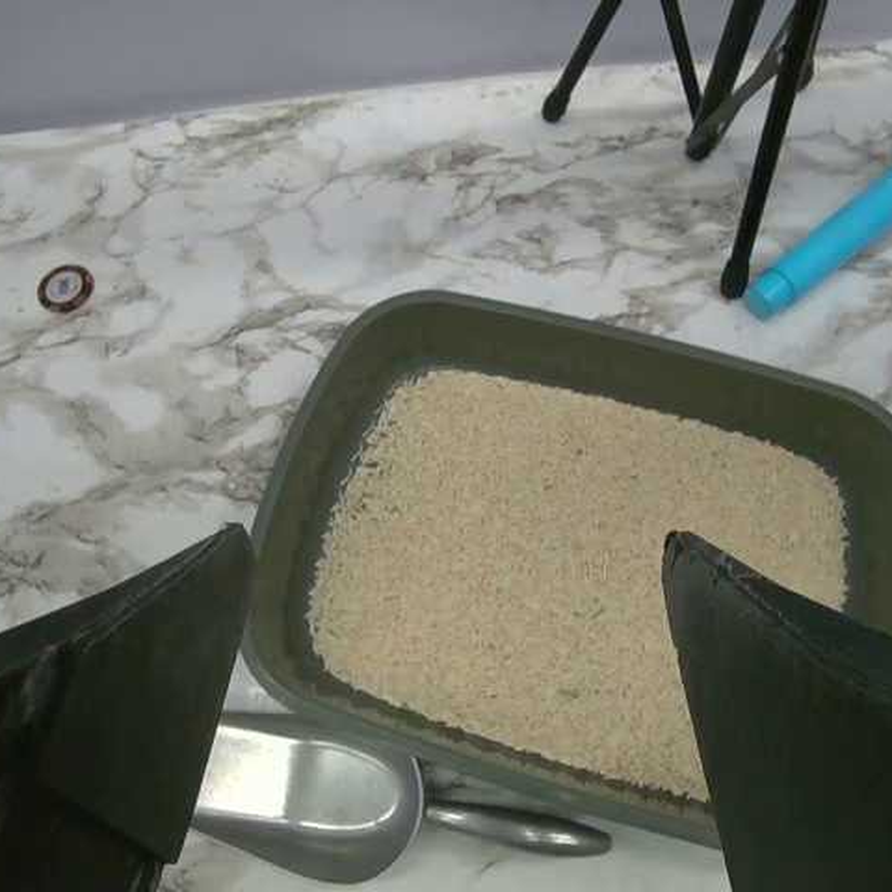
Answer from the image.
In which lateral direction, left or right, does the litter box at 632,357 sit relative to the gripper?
right

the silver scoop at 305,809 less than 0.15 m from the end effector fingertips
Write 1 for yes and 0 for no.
0

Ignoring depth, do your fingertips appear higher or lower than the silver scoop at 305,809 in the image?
higher

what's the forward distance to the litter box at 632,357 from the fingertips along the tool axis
~24.7 cm

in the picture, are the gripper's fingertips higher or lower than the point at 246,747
higher

